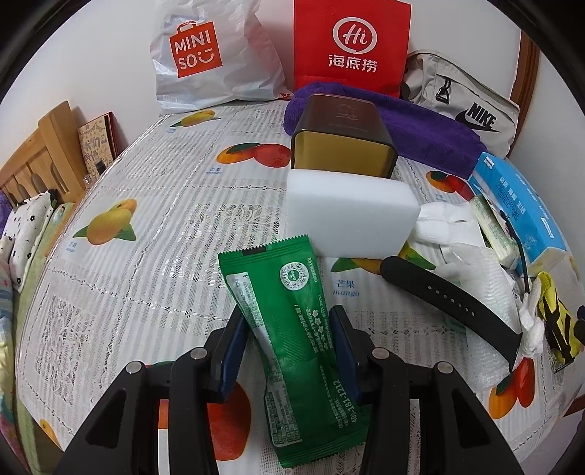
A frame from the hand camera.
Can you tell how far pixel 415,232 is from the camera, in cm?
It's roughly 15.7 cm from the lens.
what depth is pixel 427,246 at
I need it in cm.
Estimated at 16.2 cm.
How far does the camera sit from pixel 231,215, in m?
The depth is 0.174 m.
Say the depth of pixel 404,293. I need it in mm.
It's about 135 mm away.
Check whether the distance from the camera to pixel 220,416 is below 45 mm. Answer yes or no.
No.
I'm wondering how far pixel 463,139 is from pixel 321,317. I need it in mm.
Looks like 446 mm.
